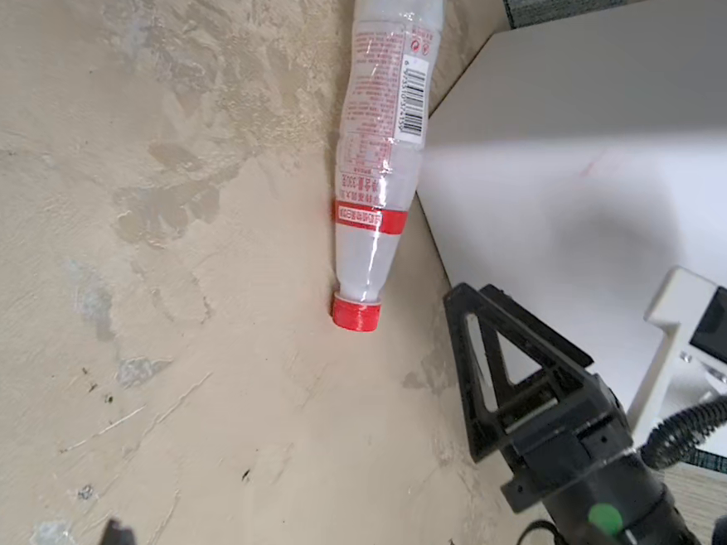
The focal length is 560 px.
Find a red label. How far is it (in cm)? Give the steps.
Position in the image: (361, 217)
Edge pixels: (334, 213), (405, 224)
Apparent size = sqrt((405 - 334)^2 + (224 - 213)^2) = 72 px
Physical size: about 4.4 cm
Depth = focal length * physical size / apparent size = 560 * 4.4 / 72 = 34.2 cm
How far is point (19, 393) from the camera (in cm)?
22.0
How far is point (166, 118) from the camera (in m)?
0.26
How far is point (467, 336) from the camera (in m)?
0.29
